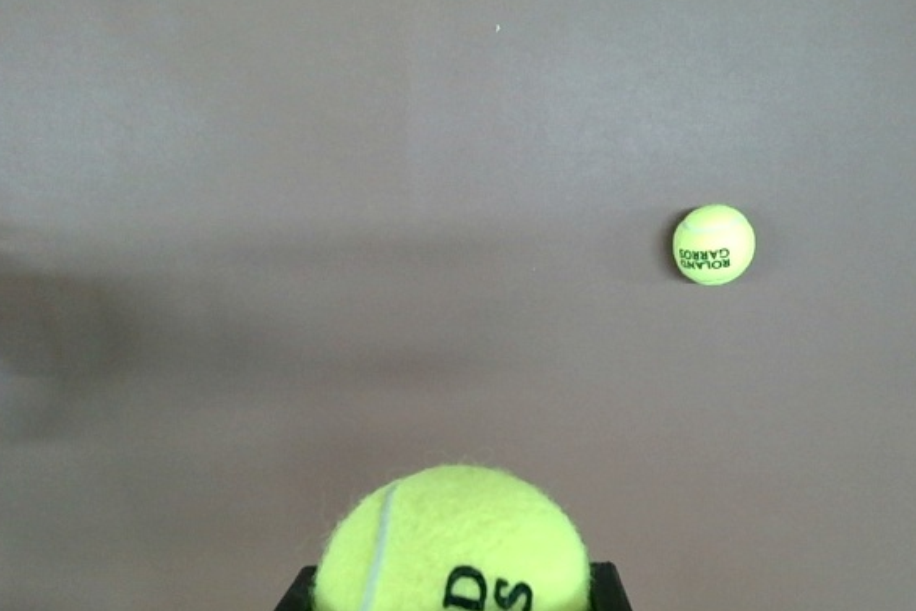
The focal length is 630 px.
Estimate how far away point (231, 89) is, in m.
0.55
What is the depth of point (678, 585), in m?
0.69
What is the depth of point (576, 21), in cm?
53.0
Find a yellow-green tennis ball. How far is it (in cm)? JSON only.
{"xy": [714, 240], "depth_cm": 52.0}
